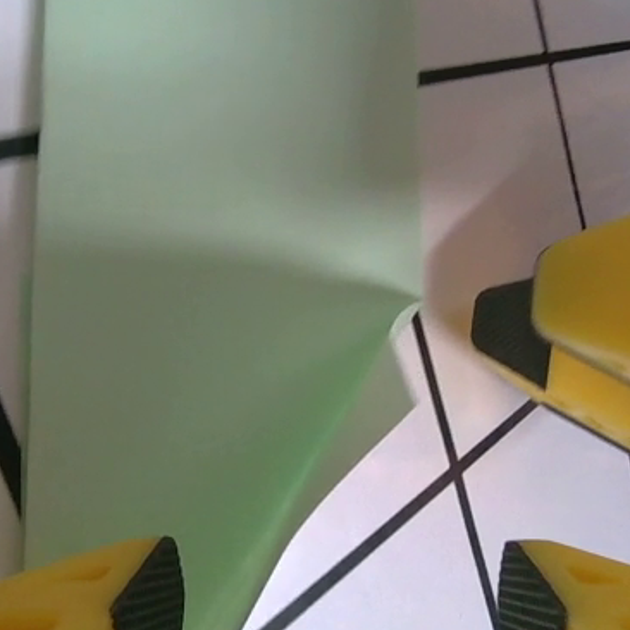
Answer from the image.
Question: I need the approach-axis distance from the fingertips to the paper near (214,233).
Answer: approx. 6 cm

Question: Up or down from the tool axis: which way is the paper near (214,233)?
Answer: up

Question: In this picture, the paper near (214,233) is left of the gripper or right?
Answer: left

